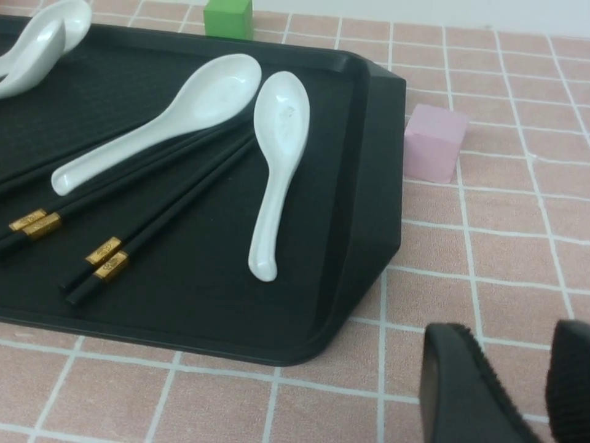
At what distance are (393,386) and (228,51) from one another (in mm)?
302

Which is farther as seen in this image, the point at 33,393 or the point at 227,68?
the point at 227,68

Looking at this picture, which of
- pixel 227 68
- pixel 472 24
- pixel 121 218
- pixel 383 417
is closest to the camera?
pixel 383 417

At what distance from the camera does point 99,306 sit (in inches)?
10.74

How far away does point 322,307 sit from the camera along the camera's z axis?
268 mm

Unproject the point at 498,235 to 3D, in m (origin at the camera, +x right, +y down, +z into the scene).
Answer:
(0.118, 0.008, 0.325)

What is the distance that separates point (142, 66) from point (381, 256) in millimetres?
272

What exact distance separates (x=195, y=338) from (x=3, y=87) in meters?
0.256

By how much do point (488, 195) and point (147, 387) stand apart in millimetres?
231

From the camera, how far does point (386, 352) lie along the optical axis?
10.47 inches

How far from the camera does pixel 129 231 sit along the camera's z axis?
0.299m

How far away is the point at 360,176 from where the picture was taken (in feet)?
0.993

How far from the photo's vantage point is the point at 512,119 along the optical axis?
1.366 feet

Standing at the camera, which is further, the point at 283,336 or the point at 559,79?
the point at 559,79

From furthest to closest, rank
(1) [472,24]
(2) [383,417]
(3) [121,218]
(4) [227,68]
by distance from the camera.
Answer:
(1) [472,24] > (4) [227,68] > (3) [121,218] > (2) [383,417]

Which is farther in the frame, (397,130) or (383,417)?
(397,130)

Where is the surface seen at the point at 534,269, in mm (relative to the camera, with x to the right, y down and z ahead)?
(130, 26, 305)

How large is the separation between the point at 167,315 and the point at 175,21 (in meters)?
0.353

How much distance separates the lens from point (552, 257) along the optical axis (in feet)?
1.021

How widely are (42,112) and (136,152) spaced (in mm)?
95

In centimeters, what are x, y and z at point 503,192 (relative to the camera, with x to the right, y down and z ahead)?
(13.1, -1.8, 35.4)

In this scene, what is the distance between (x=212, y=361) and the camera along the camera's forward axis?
10.31 inches

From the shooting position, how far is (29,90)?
16.16 inches
